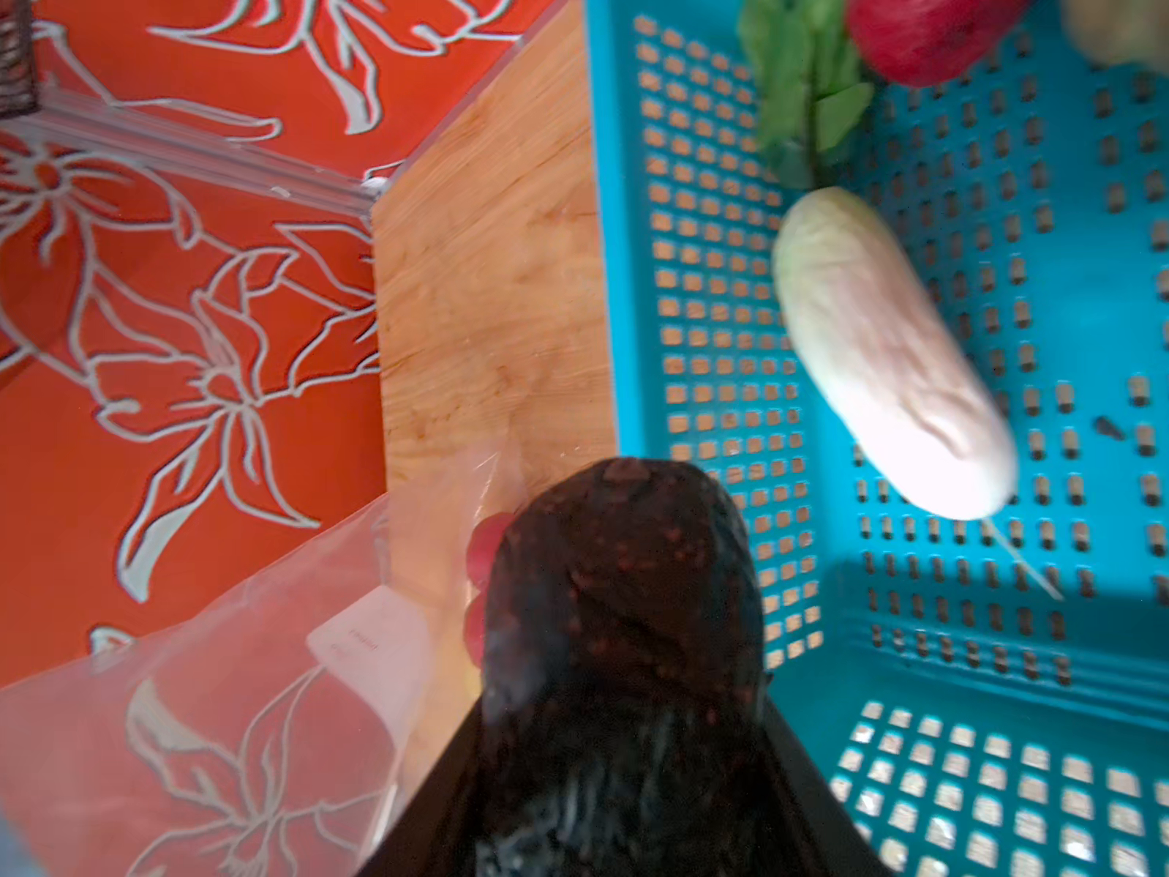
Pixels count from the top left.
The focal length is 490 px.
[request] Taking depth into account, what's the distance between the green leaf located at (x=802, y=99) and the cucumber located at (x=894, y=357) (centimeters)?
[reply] approx 11 centimetres
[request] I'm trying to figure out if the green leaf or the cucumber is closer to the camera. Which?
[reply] The cucumber is nearer the lens.
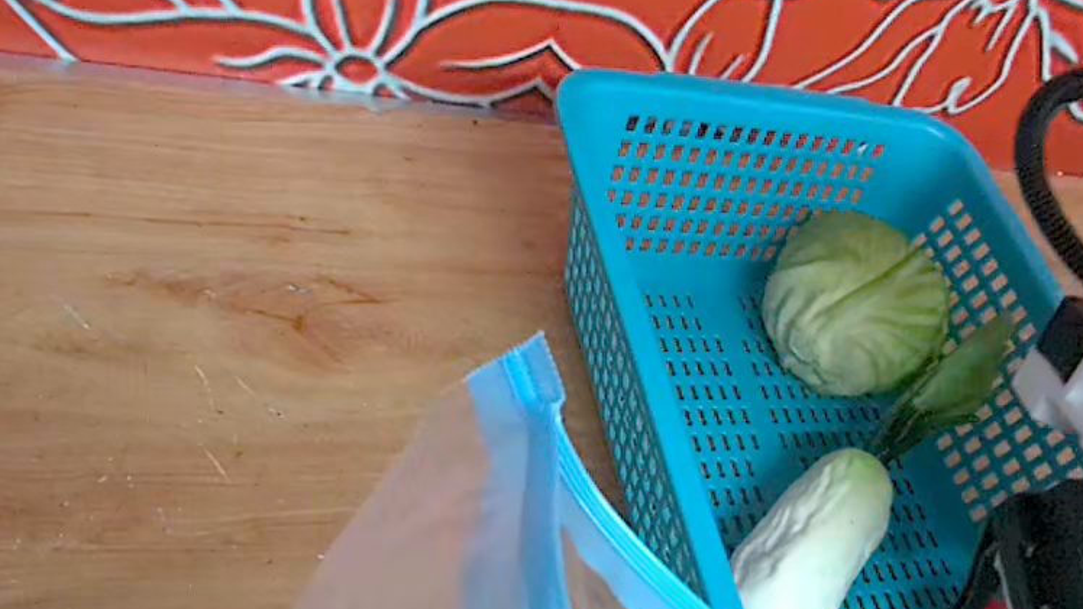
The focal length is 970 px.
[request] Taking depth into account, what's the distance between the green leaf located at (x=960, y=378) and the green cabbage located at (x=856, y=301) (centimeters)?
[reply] approx 6 centimetres
